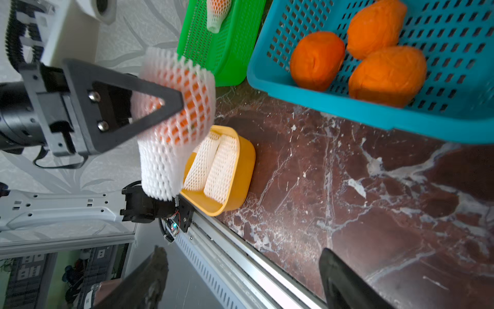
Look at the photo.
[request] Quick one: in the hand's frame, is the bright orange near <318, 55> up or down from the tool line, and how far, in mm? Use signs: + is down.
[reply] -96
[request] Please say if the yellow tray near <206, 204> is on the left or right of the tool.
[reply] left
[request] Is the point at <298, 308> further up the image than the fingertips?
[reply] no
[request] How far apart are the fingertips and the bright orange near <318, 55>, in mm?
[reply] 240
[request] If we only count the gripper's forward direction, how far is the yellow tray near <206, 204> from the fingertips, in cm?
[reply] 21.9
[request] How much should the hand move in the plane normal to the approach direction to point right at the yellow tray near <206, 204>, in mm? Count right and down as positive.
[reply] [-74, 159]
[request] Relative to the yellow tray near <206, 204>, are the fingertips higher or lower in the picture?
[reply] lower
